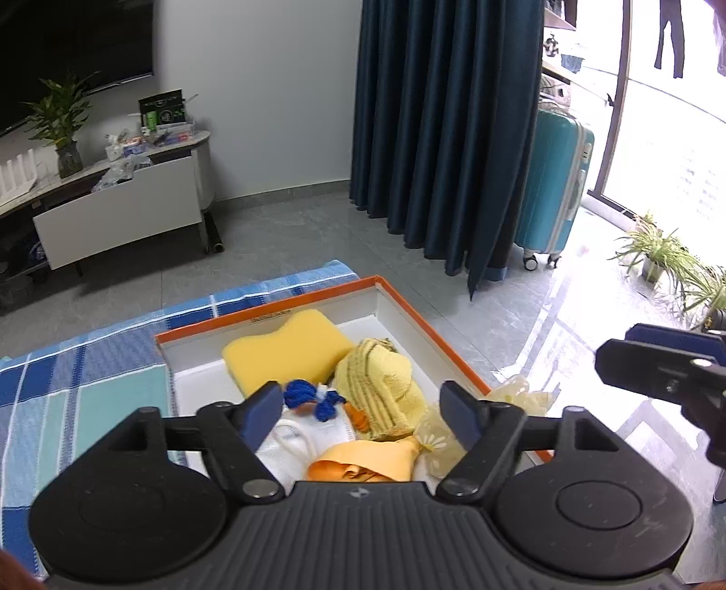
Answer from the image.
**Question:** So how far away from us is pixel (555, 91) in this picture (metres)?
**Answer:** Roughly 1.268 m

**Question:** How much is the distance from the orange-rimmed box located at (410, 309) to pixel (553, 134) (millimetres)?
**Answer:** Roughly 1044 mm

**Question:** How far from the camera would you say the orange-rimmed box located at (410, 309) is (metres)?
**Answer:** Roughly 0.308 m

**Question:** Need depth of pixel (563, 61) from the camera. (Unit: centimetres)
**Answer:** Roughly 161.0 cm

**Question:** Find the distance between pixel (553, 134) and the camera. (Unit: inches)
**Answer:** Roughly 35.7 in

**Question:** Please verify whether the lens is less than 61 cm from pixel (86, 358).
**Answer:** Yes

